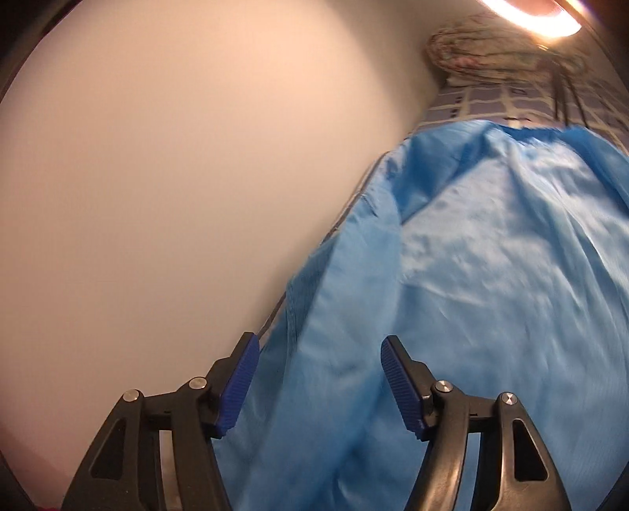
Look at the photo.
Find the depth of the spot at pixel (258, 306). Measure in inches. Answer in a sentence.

The camera sees the spot at pixel (258, 306) at a depth of 14.8 in.

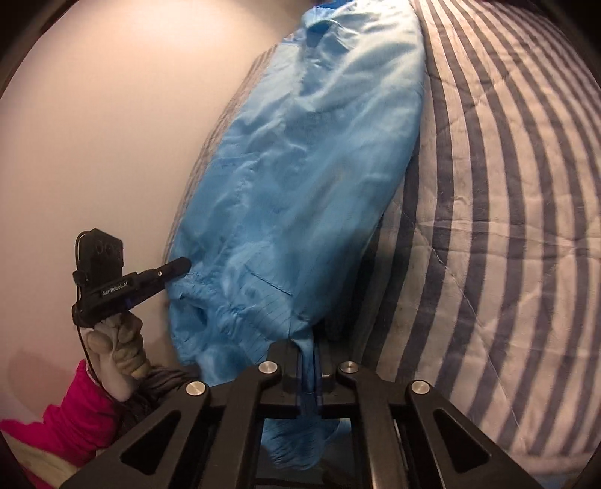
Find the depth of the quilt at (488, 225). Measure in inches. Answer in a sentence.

The camera sees the quilt at (488, 225) at a depth of 3.6 in.

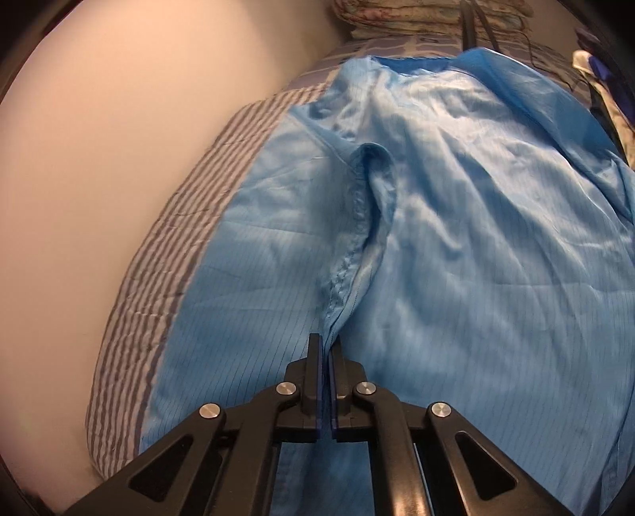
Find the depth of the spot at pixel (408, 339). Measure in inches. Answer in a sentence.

The camera sees the spot at pixel (408, 339) at a depth of 4.7 in.

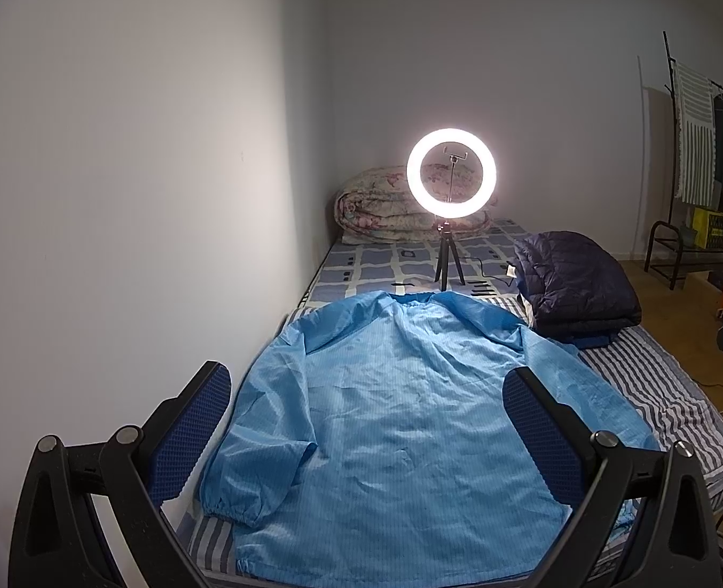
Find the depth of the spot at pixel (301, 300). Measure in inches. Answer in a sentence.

The camera sees the spot at pixel (301, 300) at a depth of 41.4 in.

